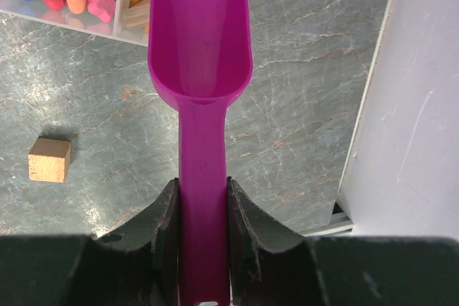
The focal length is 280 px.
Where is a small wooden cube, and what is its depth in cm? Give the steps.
Location: (50, 151)
Endpoints: (47, 181), (51, 139)
Size in the image = √((51 − 47)² + (181 − 139)²) = 42 px
Actual size ≈ 4.0 cm
Distance from the camera = focal length × actual size ÷ size in the image = 280 × 4.0 ÷ 42 = 26.7 cm
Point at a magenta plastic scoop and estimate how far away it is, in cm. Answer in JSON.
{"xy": [200, 54], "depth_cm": 13.1}
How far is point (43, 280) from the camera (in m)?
0.031
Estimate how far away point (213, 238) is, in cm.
11.3
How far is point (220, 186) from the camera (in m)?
0.121
